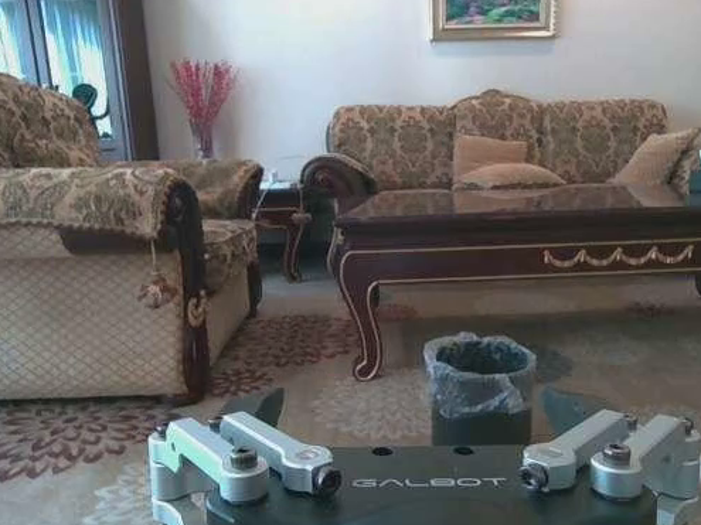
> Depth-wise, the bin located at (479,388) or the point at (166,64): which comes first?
the bin located at (479,388)
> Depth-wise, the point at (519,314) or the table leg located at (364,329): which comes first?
the table leg located at (364,329)
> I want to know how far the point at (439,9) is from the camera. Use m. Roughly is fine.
3.50 m
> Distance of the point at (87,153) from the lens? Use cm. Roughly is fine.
212 cm
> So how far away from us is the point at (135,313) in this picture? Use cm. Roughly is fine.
152 cm
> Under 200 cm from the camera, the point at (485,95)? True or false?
false
